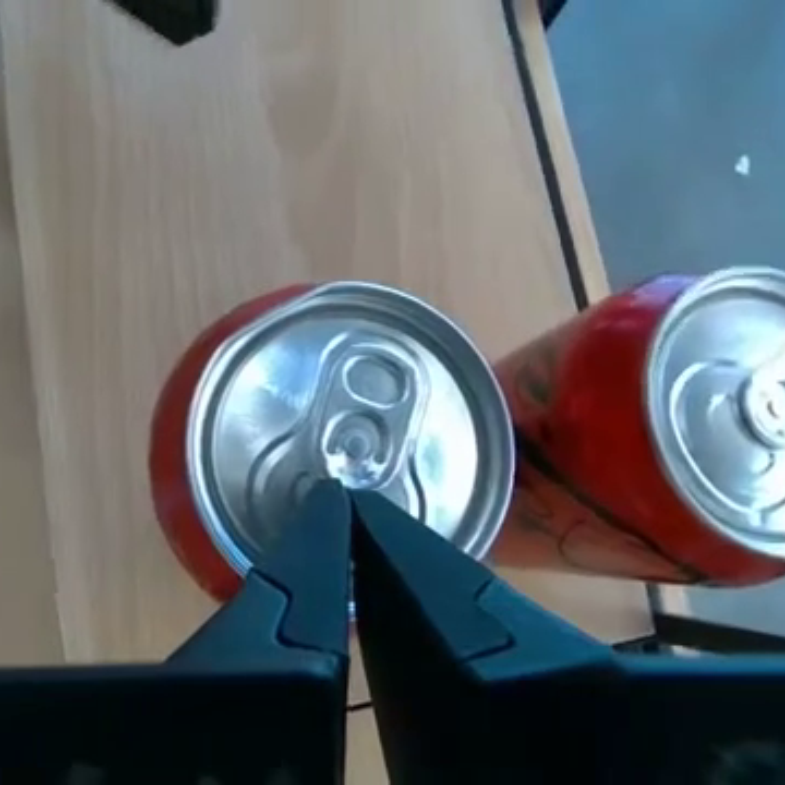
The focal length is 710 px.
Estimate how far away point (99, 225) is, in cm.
23.5
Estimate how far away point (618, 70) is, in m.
1.362
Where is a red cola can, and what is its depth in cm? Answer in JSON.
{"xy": [709, 406], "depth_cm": 12.0}
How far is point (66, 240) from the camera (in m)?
0.233
